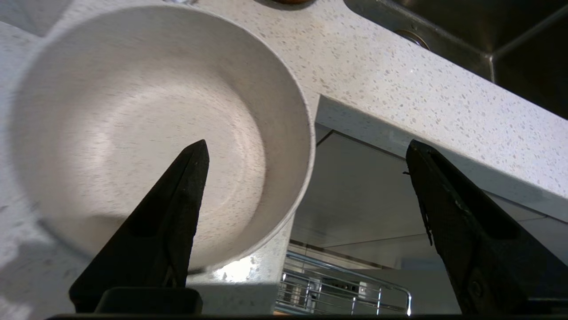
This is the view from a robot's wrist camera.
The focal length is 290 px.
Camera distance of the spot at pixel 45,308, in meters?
0.128 meters
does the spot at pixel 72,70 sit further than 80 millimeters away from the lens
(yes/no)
yes
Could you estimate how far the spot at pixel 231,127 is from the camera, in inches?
7.2 inches
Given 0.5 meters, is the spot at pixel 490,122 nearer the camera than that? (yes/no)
yes
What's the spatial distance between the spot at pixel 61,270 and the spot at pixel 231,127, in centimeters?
11.5 centimeters
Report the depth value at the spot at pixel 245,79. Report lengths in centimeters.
17.6 centimeters
